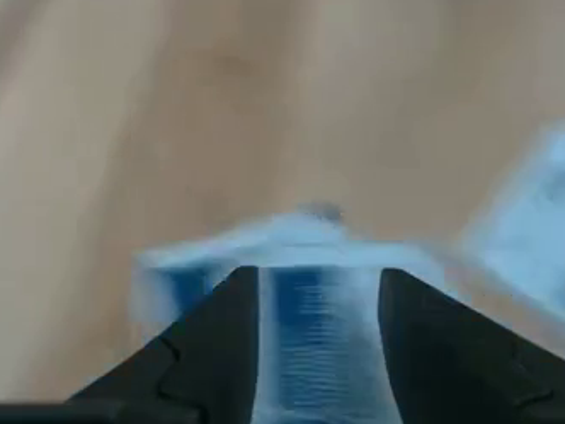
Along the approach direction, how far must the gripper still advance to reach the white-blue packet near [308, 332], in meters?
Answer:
0.013 m
